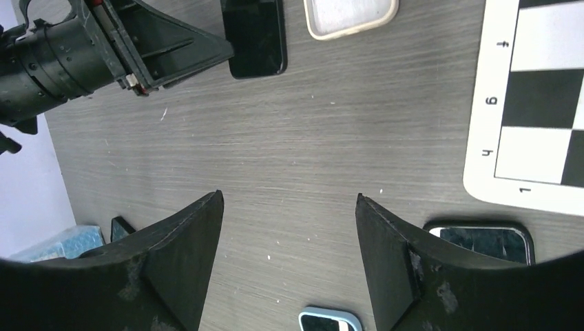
Operator: Left or right of the gripper: the phone at pixel (317, 318)? Tell me briefly.
Robot: For alignment with the phone at pixel (317, 318), the direction of travel is right.
